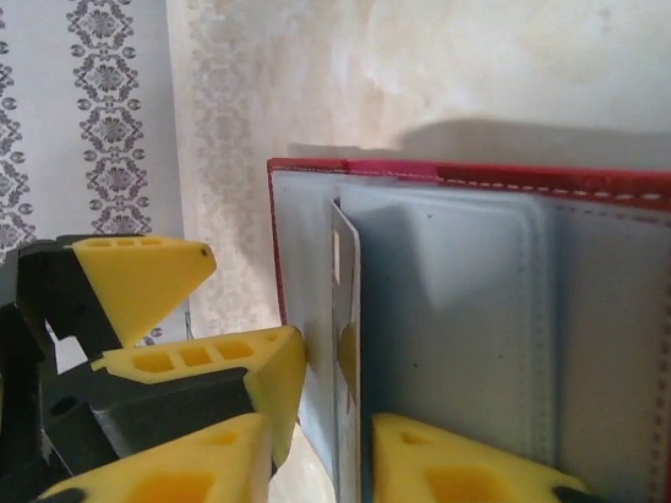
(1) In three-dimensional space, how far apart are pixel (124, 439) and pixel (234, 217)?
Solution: Approx. 18.9 centimetres.
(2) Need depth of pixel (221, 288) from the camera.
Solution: Approx. 35.8 centimetres.
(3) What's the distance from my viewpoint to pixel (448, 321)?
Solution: Approx. 8.6 centimetres.
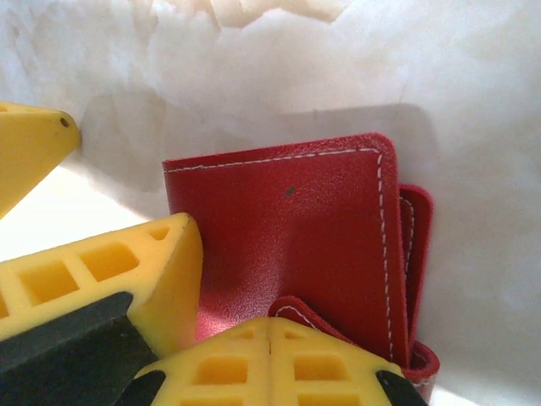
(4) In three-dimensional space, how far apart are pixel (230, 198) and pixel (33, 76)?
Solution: Approx. 14.3 centimetres.
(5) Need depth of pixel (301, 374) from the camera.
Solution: Approx. 7.1 centimetres.
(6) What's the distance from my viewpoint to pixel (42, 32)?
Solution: Approx. 14.8 centimetres.
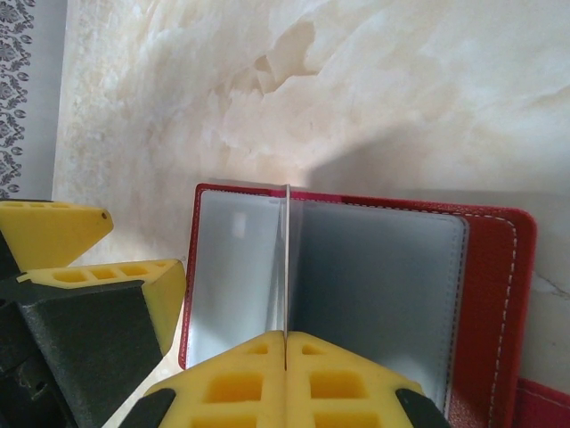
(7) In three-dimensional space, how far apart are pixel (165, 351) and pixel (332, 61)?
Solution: Approx. 13.4 centimetres.
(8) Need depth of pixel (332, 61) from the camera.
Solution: Approx. 13.7 centimetres.
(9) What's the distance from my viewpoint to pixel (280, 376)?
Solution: Approx. 6.8 centimetres.
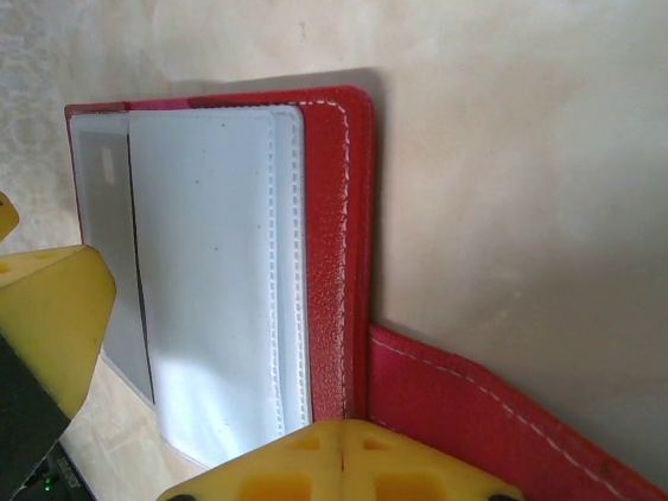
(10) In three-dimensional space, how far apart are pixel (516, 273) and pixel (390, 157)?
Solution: Approx. 2.8 centimetres.
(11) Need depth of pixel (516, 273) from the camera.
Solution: Approx. 6.4 centimetres.
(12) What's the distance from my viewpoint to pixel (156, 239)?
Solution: Approx. 13.4 centimetres.
